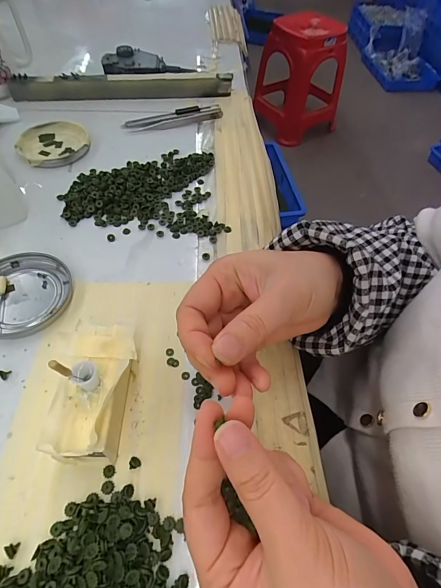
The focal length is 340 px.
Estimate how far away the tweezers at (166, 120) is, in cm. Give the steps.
Edge pixels: (123, 128), (221, 109)
Real size across the view ≈ 13.0 cm
Size in pixels = √((221 − 123)² + (128 − 109)²) = 100 px
Depth = focal length × real size / size in pixels = 340 × 13.0 / 100 = 44.2 cm
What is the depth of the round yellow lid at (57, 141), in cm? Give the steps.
Edge pixels: (16, 150), (90, 138)
Real size across the view ≈ 8.8 cm
Size in pixels = √((90 − 16)² + (150 − 138)²) = 75 px
Depth = focal length × real size / size in pixels = 340 × 8.8 / 75 = 39.9 cm
